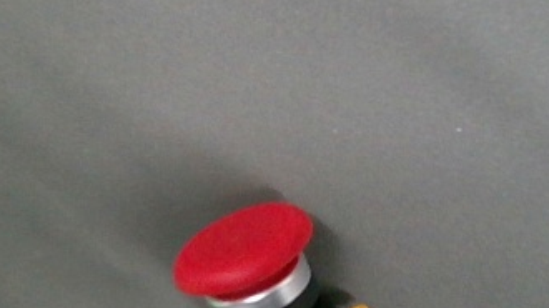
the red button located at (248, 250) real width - 4cm.
